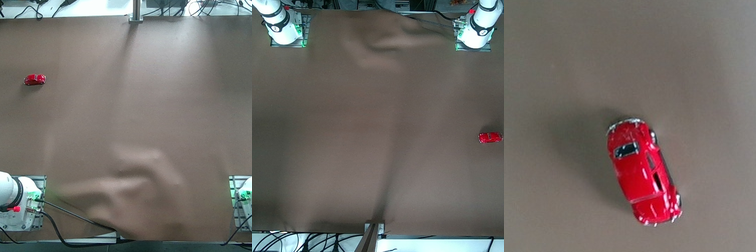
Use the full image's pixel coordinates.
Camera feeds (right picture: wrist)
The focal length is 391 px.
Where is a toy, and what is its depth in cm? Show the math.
Pixel: (643, 172)
Opposite edges: (621, 120), (662, 222)
Apparent span = √((662 − 621)² + (222 − 120)²) = 110 px
Actual span ≈ 10.6 cm
Distance from the camera = focal length × actual span / apparent span = 391 × 10.6 / 110 = 37.7 cm
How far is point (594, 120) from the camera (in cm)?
38.2
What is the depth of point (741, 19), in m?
0.325
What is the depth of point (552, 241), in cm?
44.0
